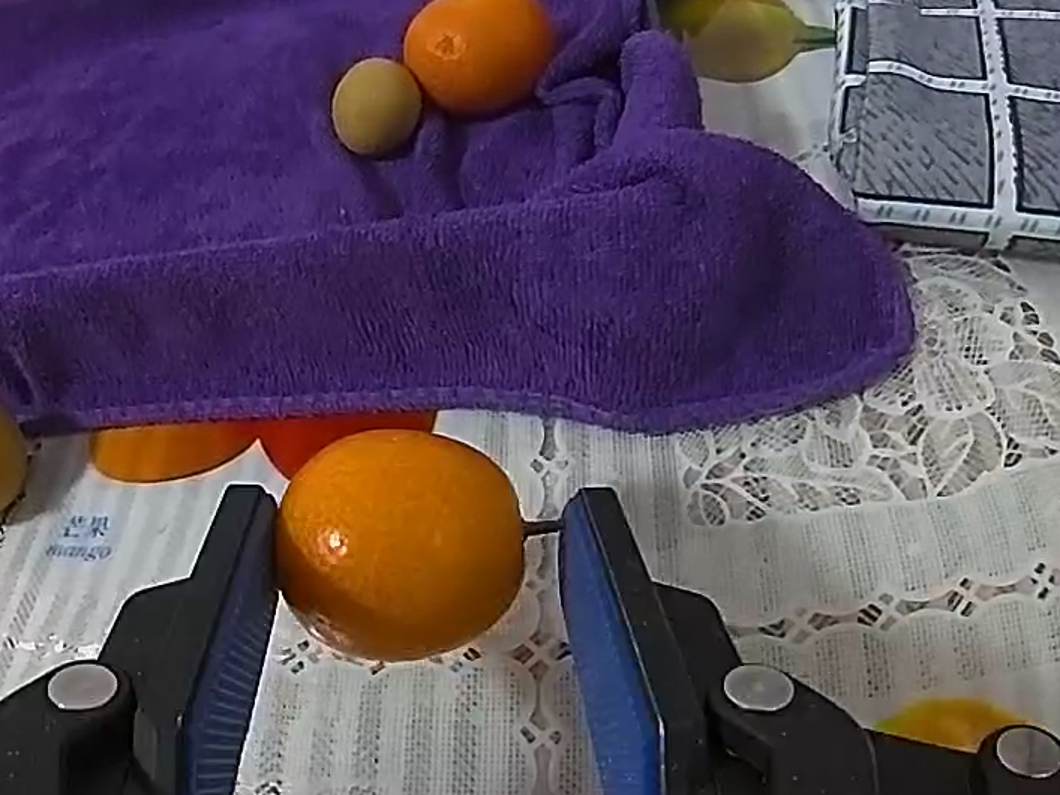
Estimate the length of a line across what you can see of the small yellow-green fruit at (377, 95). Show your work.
Physical size ~ 2.6 cm
Edge pixels: (377, 57), (377, 156)
Size in pixels = 156 - 57 = 99 px
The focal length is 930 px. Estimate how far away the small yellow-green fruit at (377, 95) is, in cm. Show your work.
Distance = focal length * physical size / size in pixels = 930 * 2.6 / 99 = 24.4 cm
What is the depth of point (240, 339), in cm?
18.3
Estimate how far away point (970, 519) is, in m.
0.131
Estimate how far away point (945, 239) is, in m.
0.169
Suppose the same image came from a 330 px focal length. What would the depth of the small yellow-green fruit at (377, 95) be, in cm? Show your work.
Distance = focal length * physical size / size in pixels = 330 * 2.6 / 99 = 8.7 cm
